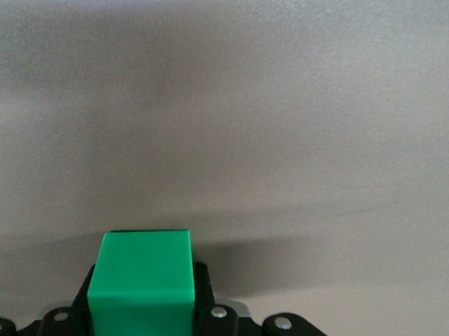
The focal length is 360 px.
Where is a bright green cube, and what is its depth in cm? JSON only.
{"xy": [142, 290], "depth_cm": 11.3}
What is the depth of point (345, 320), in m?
0.157
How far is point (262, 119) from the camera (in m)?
0.125
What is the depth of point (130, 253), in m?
0.130
